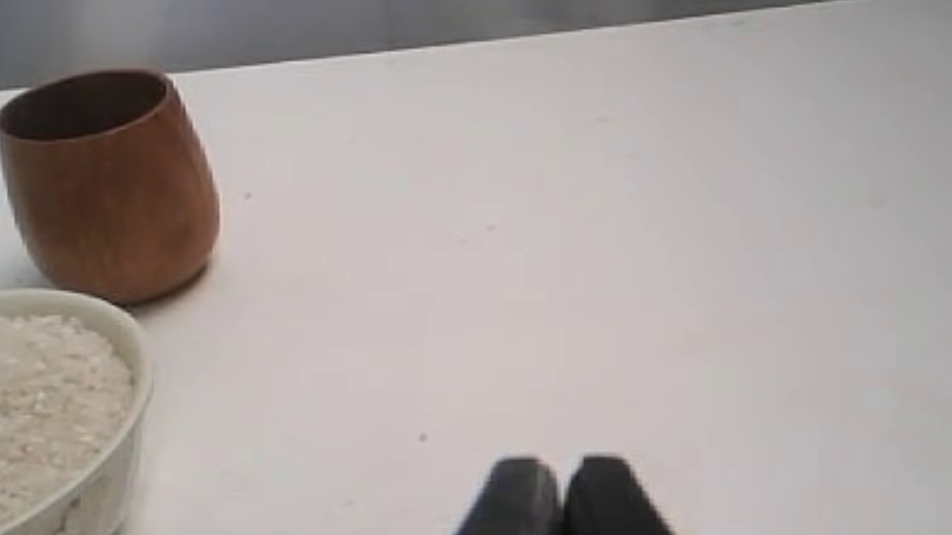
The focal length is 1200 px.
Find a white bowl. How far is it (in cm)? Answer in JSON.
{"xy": [57, 521], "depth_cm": 31.3}
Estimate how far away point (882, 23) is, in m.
0.646
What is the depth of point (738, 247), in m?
0.476
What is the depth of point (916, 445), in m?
0.377
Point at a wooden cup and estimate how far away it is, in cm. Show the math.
Location: (108, 186)
Opposite edges: (15, 215), (208, 163)
Size in pixels = sqrt((208 - 15)**2 + (215 - 163)**2) = 200 px
Actual size ~ 7.1 cm
Distance = focal length * actual size / size in pixels = 1200 * 7.1 / 200 = 42.6 cm
